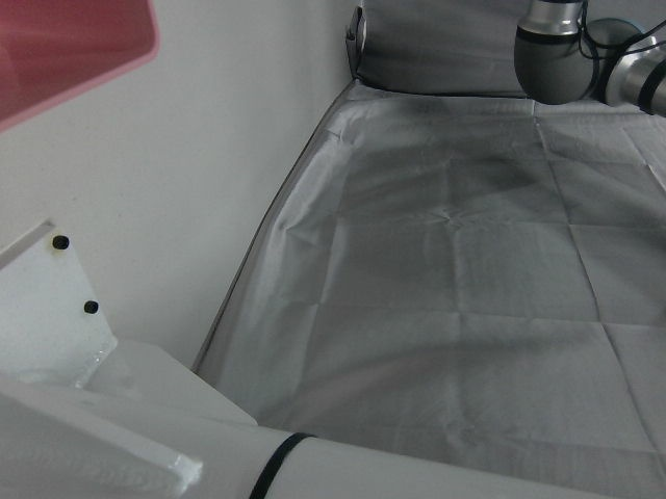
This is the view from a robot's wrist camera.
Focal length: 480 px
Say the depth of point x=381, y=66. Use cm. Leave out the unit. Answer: 122.9
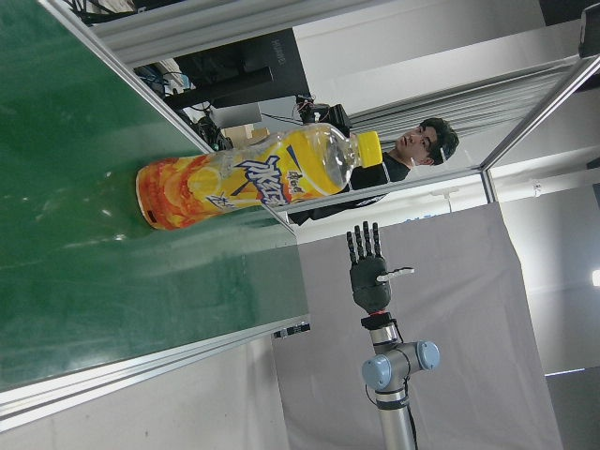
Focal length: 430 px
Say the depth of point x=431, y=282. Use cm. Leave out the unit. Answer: 156.7
